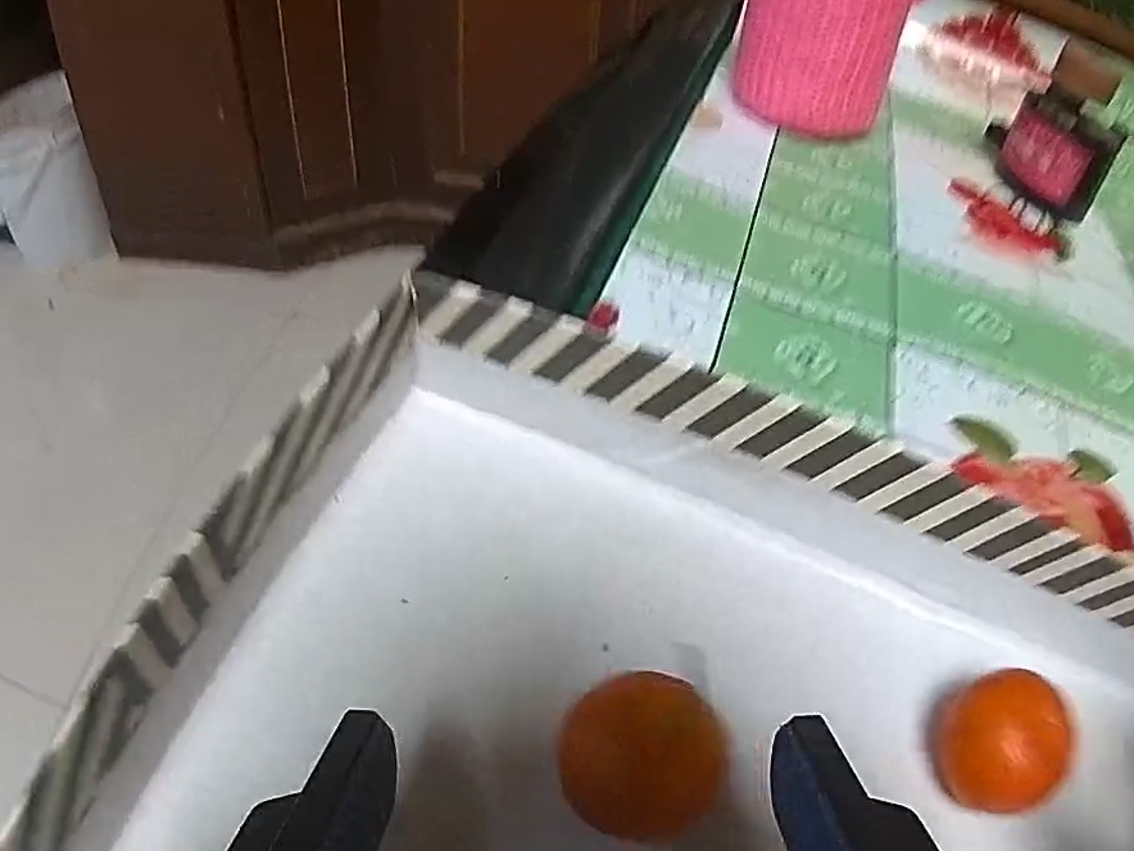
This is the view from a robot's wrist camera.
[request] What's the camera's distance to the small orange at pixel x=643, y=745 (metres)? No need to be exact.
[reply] 0.13 metres
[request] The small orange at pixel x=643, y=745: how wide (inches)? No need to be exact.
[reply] 1 inch
